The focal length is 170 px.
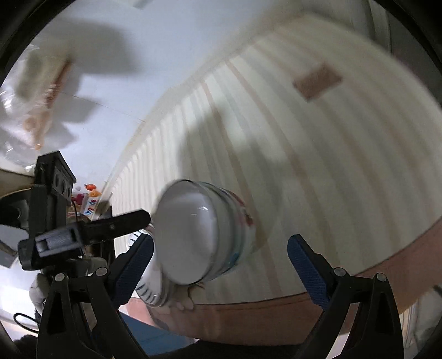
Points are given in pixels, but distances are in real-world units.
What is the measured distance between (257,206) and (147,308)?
437mm

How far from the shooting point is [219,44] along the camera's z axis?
286 millimetres

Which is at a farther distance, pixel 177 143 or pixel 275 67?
pixel 177 143

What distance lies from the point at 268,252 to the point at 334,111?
20.3 cm

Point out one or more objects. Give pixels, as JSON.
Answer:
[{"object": "pink band", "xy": [276, 317]}]

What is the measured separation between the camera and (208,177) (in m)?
0.290

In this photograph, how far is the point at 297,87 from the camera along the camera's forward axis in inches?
8.01

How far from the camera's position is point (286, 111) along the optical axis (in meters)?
0.214

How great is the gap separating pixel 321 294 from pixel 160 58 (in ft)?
1.479

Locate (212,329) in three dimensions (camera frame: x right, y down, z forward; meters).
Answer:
(-0.013, 0.255, 0.229)

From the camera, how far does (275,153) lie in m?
0.218

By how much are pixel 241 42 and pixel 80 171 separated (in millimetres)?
699

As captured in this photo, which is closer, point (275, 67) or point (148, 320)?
point (275, 67)

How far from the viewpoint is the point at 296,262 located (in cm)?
9.0

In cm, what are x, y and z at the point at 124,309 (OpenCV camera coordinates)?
(-38.5, 50.2, 48.1)

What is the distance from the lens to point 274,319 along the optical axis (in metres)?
0.172

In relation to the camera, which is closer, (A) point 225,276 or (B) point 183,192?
(B) point 183,192

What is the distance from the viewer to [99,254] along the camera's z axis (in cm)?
55.6
